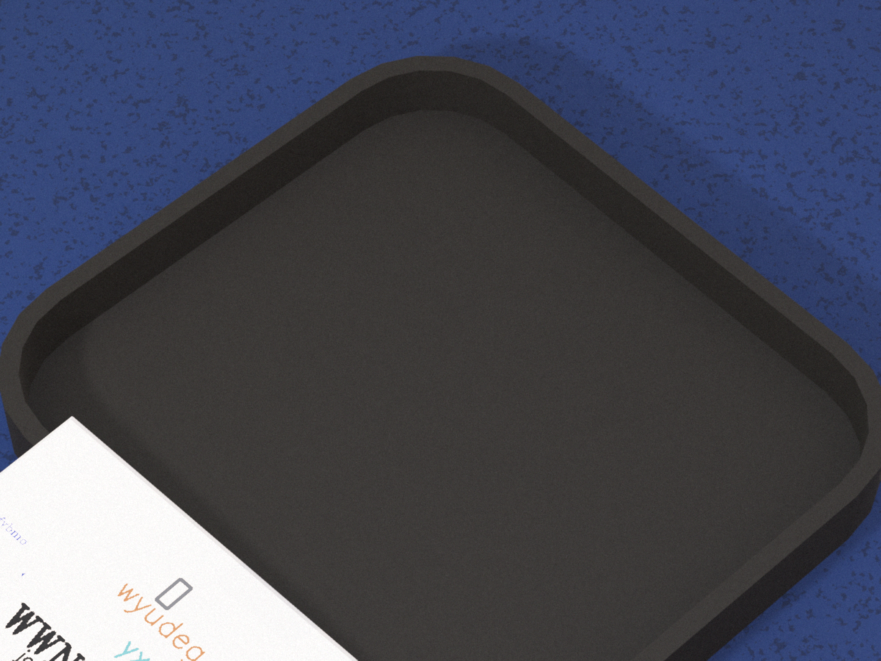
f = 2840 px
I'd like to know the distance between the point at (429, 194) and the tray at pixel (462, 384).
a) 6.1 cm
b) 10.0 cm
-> a
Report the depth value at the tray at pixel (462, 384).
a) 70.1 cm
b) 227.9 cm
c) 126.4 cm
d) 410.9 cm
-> a
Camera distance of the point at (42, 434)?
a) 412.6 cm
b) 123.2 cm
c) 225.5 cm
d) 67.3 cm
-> d
